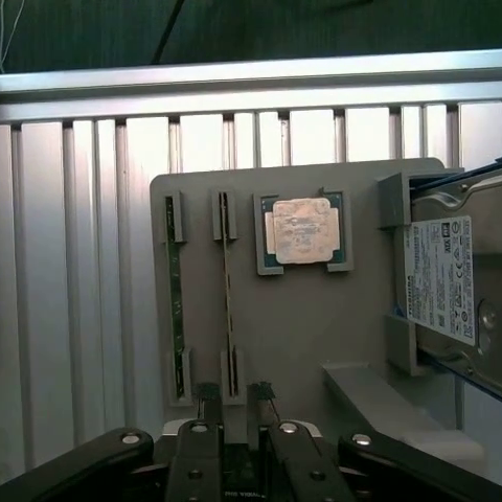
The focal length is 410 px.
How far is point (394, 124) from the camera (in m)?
0.297
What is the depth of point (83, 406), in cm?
30.9
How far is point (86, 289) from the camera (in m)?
0.308
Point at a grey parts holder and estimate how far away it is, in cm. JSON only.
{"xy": [290, 335], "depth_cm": 29.2}
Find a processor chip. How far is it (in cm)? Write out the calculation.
Location: (301, 229)
Edges: (305, 199), (307, 264)
Size in the image = √((307 − 305)² + (264 − 199)²) = 65 px
Actual size ≈ 4.4 cm
Depth = focal length × actual size ÷ size in the image = 410 × 4.4 ÷ 65 = 27.8 cm
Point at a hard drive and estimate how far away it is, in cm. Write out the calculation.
Location: (472, 282)
Edges: (472, 174), (472, 382)
Size in the image = 382 − 174 = 208 px
Actual size ≈ 10.2 cm
Depth = focal length × actual size ÷ size in the image = 410 × 10.2 ÷ 208 = 20.1 cm
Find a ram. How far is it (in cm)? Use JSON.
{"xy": [226, 298], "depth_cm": 28.5}
